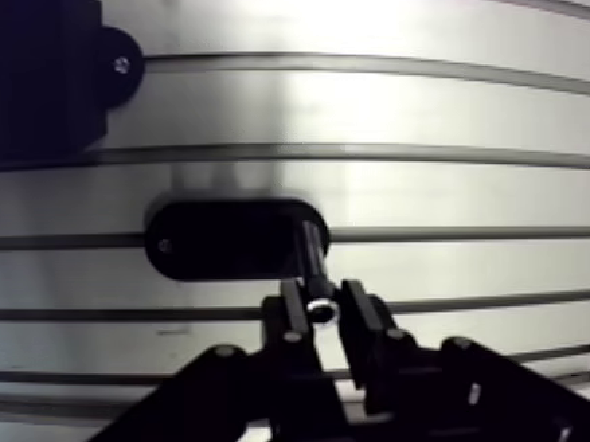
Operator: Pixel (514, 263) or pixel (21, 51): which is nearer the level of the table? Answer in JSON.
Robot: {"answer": "pixel (514, 263)"}
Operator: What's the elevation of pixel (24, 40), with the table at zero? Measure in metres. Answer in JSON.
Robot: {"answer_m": 0.070}
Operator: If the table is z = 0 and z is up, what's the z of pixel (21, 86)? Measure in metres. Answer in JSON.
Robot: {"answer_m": 0.070}
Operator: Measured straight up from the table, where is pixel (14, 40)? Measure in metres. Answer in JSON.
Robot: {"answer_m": 0.070}
